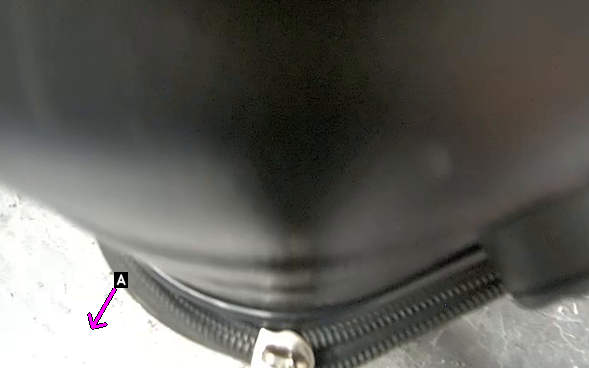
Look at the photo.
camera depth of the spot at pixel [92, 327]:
7.9 in
